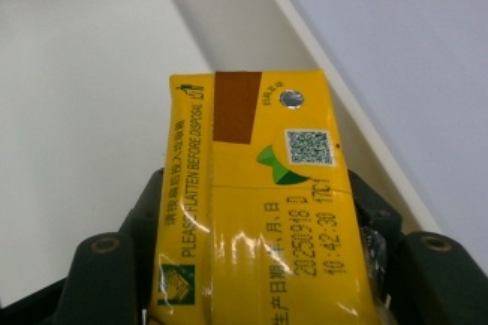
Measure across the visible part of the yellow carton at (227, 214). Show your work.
Real span ≈ 4.4 cm
Opposite edges: (160, 216), (353, 213)
Span in the image = √((353 − 160)² + (216 − 213)²) = 193 px
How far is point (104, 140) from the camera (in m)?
0.189
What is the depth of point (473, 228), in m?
0.175
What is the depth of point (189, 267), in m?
0.069
